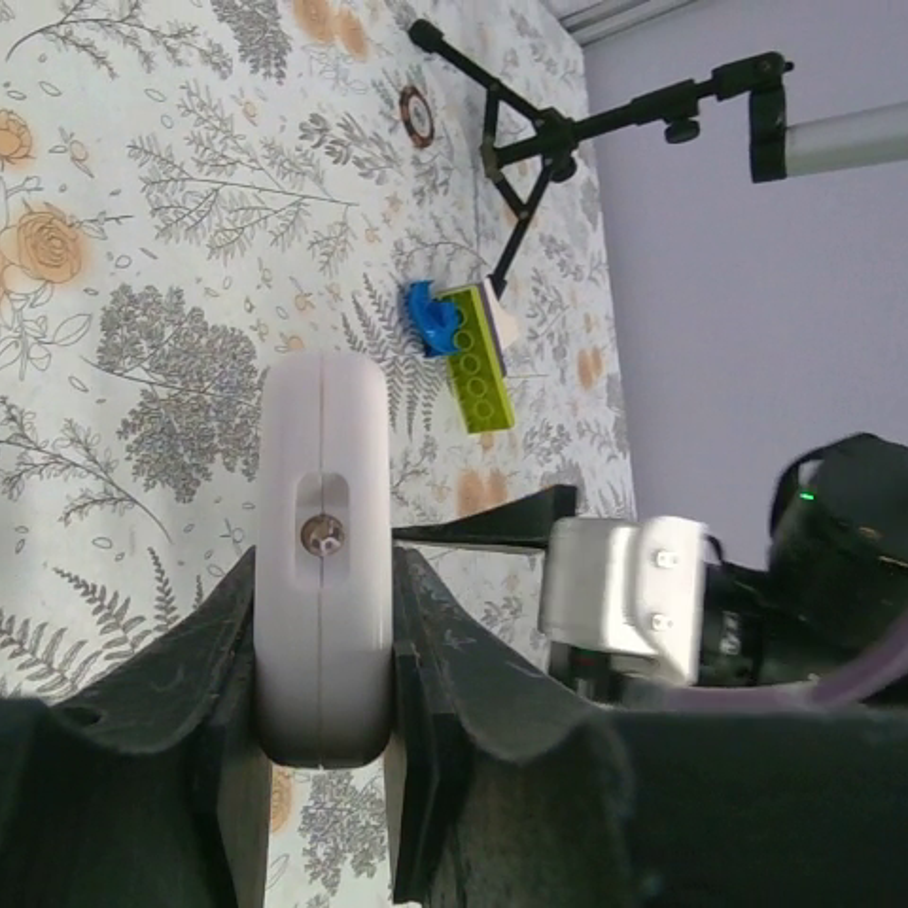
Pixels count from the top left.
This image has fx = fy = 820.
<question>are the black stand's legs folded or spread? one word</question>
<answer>Spread</answer>
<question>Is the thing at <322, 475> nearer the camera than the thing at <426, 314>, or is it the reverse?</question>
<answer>The thing at <322, 475></answer>
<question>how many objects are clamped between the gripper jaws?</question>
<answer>just one</answer>
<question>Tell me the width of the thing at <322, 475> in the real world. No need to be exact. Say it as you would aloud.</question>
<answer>Seventeen millimetres</answer>
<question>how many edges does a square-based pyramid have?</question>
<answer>8 edges</answer>
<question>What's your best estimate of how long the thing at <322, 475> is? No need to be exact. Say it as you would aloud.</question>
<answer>Fifty-four millimetres</answer>
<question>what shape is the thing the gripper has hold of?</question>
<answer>It's a long bar with rounded ends.</answer>
